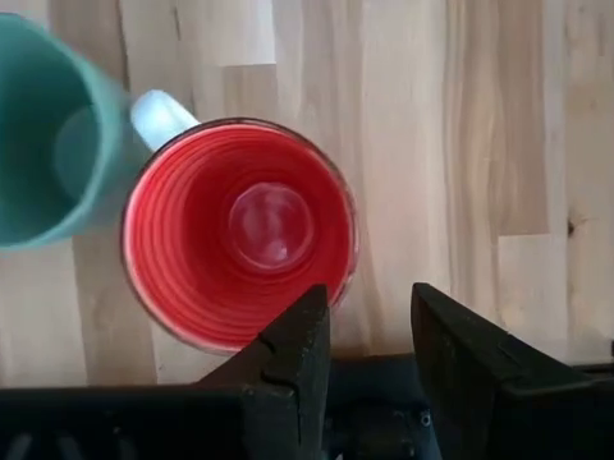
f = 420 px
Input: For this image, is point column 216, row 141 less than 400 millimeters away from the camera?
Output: yes
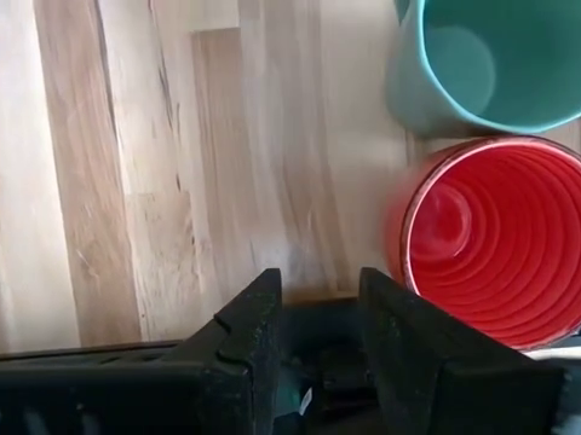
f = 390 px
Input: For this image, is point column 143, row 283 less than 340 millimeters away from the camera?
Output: yes
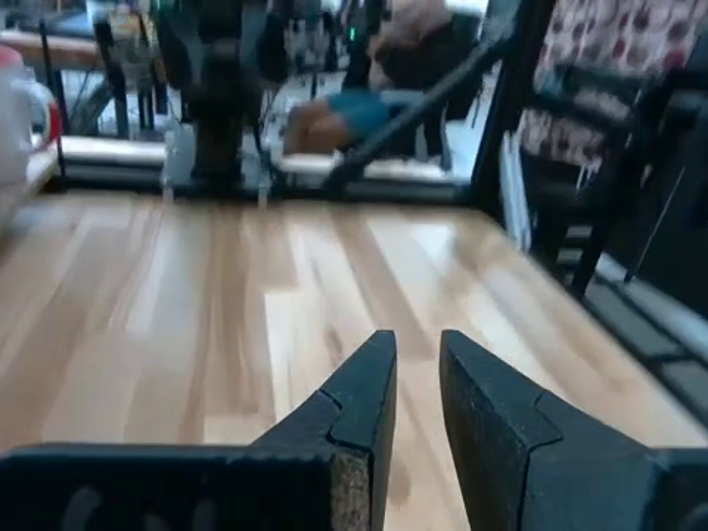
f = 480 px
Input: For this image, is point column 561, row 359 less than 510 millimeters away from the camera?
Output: yes
